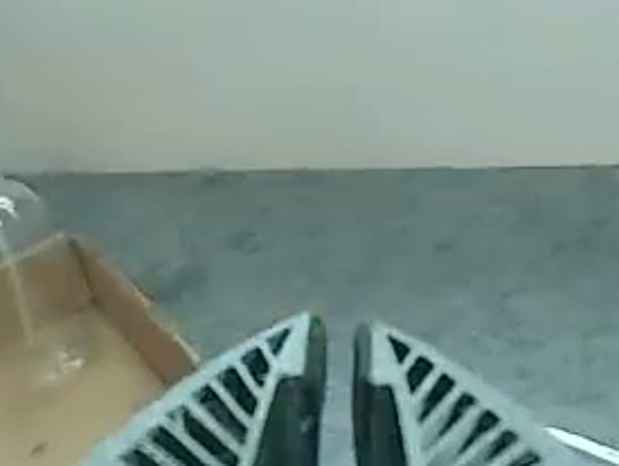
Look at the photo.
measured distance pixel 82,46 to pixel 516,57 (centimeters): 23.9
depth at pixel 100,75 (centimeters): 57.7
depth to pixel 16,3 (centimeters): 55.9
